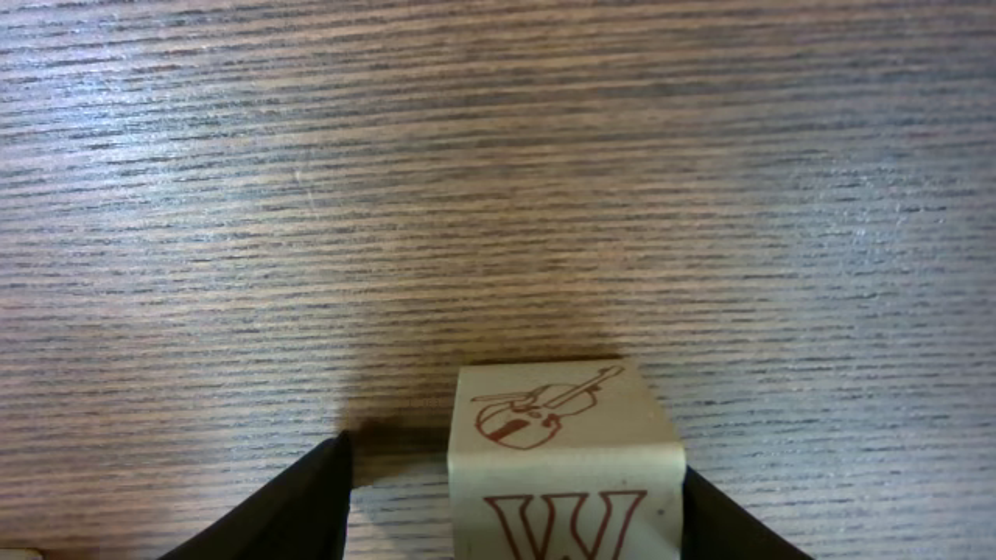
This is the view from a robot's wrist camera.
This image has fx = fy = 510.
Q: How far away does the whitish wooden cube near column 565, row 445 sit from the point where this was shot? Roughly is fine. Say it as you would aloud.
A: three inches
